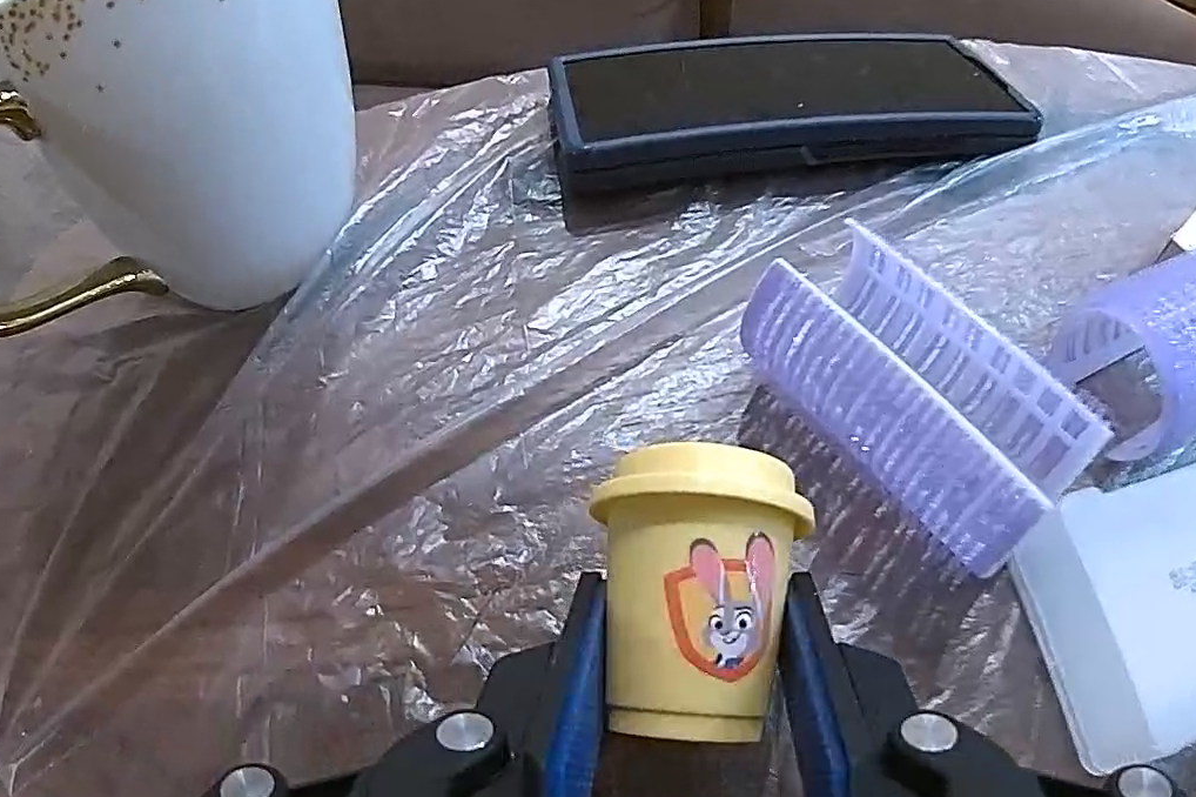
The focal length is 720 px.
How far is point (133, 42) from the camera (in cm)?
9.4
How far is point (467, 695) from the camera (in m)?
0.125
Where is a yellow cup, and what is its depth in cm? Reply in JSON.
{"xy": [696, 594], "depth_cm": 10.2}
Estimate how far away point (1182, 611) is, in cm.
10.9
